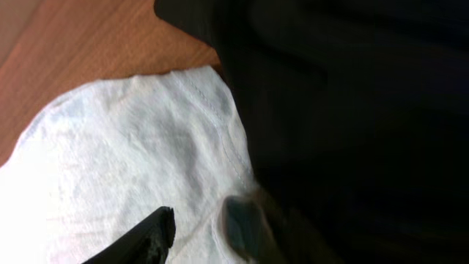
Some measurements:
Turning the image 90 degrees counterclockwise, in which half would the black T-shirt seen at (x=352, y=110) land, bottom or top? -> Top.
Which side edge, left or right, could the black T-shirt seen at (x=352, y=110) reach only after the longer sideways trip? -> Left.
